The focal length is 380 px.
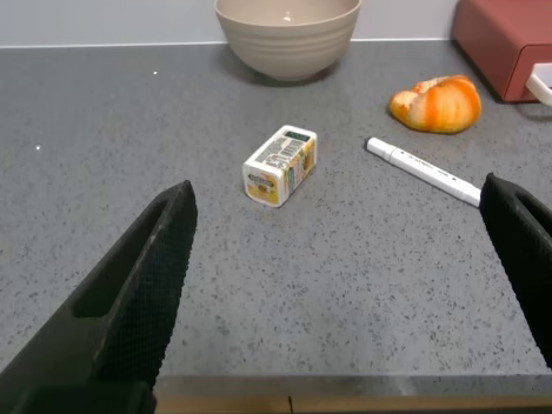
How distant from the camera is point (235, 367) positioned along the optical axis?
26.2cm

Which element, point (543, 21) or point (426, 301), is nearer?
point (426, 301)

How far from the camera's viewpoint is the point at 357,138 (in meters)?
0.44

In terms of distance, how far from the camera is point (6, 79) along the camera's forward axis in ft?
2.02

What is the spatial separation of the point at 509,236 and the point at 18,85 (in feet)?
2.28

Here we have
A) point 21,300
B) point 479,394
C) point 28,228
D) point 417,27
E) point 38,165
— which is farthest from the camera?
point 417,27

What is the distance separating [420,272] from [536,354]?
0.10 m

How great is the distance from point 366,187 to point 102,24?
0.56m

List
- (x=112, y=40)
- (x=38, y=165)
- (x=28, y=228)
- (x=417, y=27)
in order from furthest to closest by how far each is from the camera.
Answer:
1. (x=112, y=40)
2. (x=417, y=27)
3. (x=38, y=165)
4. (x=28, y=228)

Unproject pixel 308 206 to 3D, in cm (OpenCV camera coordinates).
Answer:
(3.3, -0.1, 36.5)

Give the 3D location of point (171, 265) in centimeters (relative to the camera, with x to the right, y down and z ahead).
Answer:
(-2.6, 1.5, 10.0)

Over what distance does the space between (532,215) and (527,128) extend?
1.379 ft

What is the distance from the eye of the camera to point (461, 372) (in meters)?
0.24

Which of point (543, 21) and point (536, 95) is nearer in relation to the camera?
point (536, 95)

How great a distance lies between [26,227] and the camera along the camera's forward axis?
37.5 cm

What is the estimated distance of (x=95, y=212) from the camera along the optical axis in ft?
1.25

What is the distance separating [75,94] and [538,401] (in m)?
0.63

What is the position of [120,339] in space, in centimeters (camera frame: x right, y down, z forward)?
(-2.9, 2.5, 7.5)

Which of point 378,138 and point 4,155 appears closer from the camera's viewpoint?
point 378,138

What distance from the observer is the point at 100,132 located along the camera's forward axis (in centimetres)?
48.7

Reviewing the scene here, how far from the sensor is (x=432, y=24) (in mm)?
610

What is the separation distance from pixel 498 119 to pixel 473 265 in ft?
0.79

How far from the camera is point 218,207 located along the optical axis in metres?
0.37
